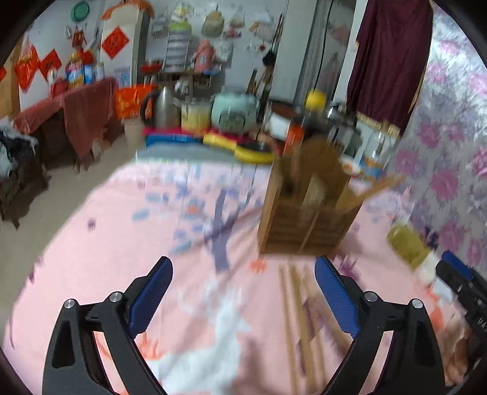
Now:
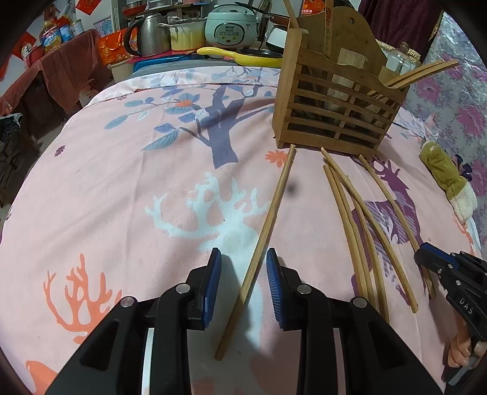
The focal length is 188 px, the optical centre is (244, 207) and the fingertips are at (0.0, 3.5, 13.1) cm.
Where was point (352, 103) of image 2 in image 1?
[314, 222]
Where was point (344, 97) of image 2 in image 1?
[308, 219]
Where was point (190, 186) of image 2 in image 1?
[201, 283]
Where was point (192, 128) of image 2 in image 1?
[201, 239]
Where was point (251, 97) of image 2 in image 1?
[243, 208]
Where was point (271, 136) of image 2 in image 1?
[255, 249]
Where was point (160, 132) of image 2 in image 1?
[178, 236]
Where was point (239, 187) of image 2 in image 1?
[231, 287]
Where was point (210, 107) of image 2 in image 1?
[213, 219]
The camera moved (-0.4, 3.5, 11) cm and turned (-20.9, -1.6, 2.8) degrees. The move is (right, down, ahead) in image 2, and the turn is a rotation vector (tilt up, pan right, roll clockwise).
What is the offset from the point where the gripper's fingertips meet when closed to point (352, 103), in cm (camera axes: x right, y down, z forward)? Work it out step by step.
In image 1: (314, 222)
Lens distortion: too large to triangulate
Depth by eye: about 15.3 cm
Right of the camera: about 11.6 cm
Down from the camera: about -11.1 cm
From the fingertips = (right, down, depth) - fingertips = (11.6, -11.1, 15.3) - (0.0, 3.5, 13.1) = (11.6, -14.6, 2.2) cm
Between the fingers? no
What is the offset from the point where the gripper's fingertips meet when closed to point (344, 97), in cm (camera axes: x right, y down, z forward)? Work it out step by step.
In image 1: (308, 219)
Lens distortion: too large to triangulate
Depth by eye: about 15.2 cm
Right of the camera: about 10.5 cm
Down from the camera: about -11.6 cm
From the fingertips = (right, down, depth) - fingertips = (10.5, -11.6, 15.2) - (0.0, 3.5, 13.1) = (10.5, -15.1, 2.1) cm
Between the fingers? no
